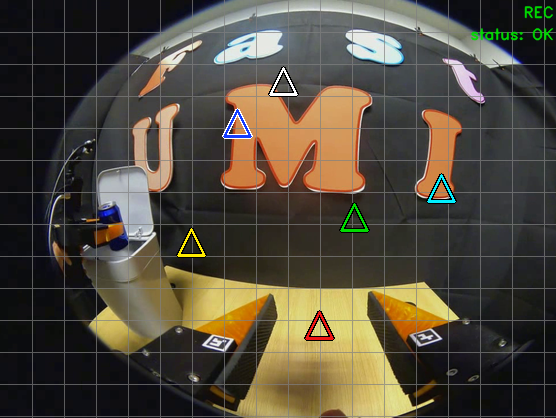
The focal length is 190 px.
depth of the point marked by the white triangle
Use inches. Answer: 15.3
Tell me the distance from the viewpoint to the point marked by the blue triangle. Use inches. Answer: 17.3
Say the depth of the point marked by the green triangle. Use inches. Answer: 18.7
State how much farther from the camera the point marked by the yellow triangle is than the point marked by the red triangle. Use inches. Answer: 6.4
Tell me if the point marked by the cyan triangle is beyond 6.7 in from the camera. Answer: Yes.
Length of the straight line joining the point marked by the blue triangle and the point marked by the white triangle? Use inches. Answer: 7.0
